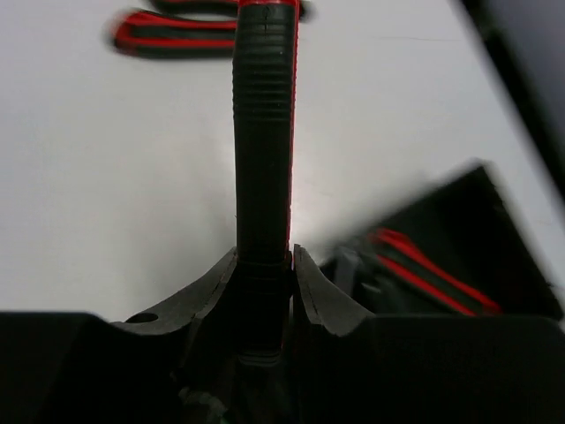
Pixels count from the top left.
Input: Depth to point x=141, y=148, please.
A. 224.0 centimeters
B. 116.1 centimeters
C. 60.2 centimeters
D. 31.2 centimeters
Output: D. 31.2 centimeters
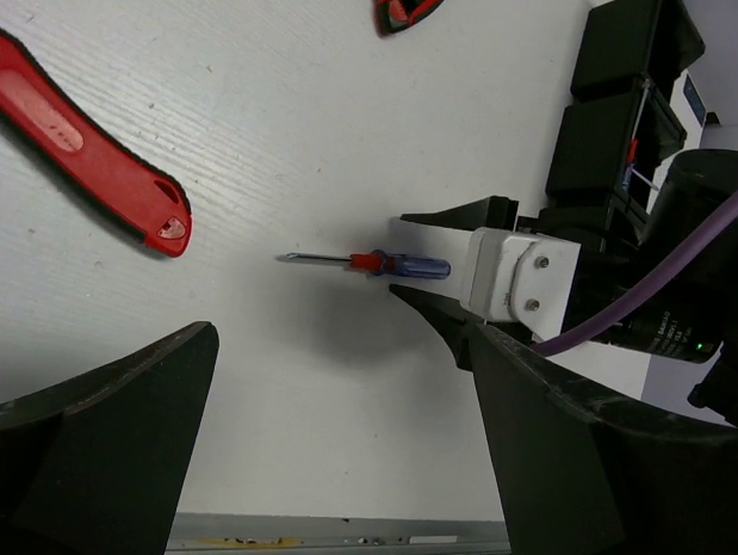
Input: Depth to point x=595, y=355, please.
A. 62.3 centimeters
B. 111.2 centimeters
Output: A. 62.3 centimeters
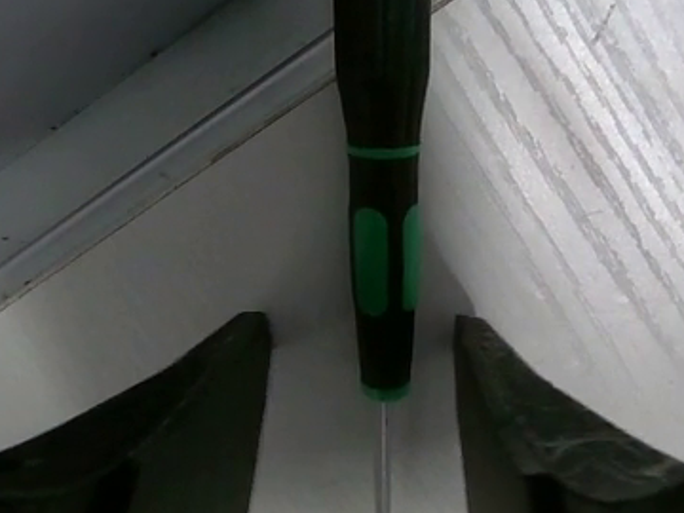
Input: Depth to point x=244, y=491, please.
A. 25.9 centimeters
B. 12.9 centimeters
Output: B. 12.9 centimeters
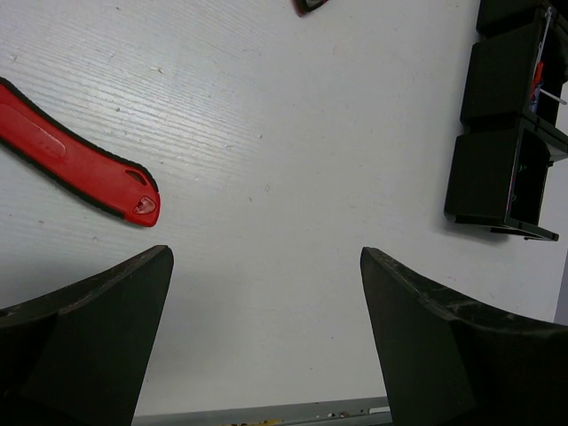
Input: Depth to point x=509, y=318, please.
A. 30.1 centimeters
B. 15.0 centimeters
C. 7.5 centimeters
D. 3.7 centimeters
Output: C. 7.5 centimeters
